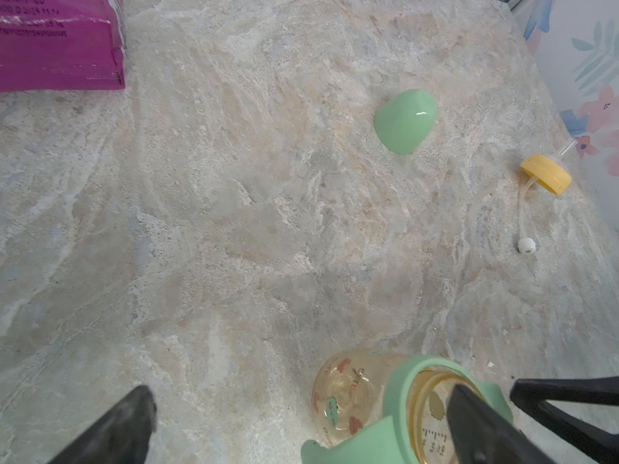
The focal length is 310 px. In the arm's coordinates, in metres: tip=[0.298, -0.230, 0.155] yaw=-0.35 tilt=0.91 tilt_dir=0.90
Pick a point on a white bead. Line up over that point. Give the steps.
White bead: at (526, 245)
Where the gripper would land: (227, 373)
Error right in the picture ≈ 0.345 m
Error up in the picture ≈ 0.127 m
Picture right, in the arm's axes = (cos(yaw), sin(yaw)) = (cos(-0.35), sin(-0.35)) = (0.939, -0.343)
Picture up, in the arm's axes = (-sin(yaw), cos(yaw)) = (0.343, 0.939)
Move = error right × picture right + error up × picture up = 0.345 × (0.939, -0.343) + 0.127 × (0.343, 0.939) = (0.368, 0.001) m
Goal = tip + move = (0.298, -0.230) + (0.368, 0.001) = (0.666, -0.229) m
Length of the move = √(0.368² + 0.001²) = 0.368 m
Already lined up (within 0.02 m)? 0.368 ≥ 0.02, so no
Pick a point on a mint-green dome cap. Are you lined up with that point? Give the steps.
Mint-green dome cap: at (405, 121)
Where the gripper would land: (227, 373)
Error right in the picture ≈ 0.161 m
Error up in the picture ≈ 0.227 m
Picture right, in the arm's axes = (cos(yaw), sin(yaw)) = (cos(-0.35), sin(-0.35)) = (0.939, -0.343)
Picture up, in the arm's axes = (-sin(yaw), cos(yaw)) = (0.343, 0.939)
Move = error right × picture right + error up × picture up = 0.161 × (0.939, -0.343) + 0.227 × (0.343, 0.939) = (0.229, 0.158) m
Goal = tip + move = (0.298, -0.230) + (0.229, 0.158) = (0.527, -0.072) m
Length of the move = √(0.229² + 0.158²) = 0.278 m
Lined up (within 0.02 m)? 0.278 ≥ 0.02, so no
